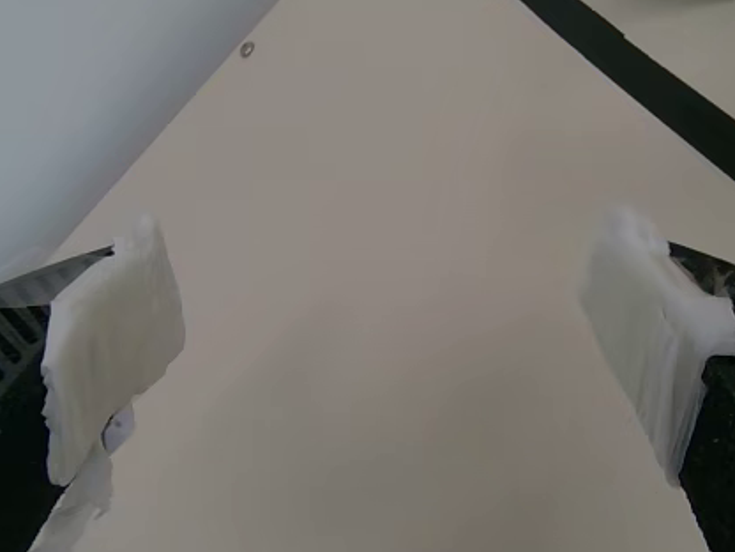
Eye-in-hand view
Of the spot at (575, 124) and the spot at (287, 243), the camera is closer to the spot at (575, 124).
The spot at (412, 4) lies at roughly 43.3 cm from the camera.
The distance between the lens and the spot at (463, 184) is 35.3 cm.
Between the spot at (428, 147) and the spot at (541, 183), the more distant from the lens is the spot at (428, 147).
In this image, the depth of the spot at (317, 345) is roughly 37.8 cm.
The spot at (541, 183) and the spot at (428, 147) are 8.0 cm apart.
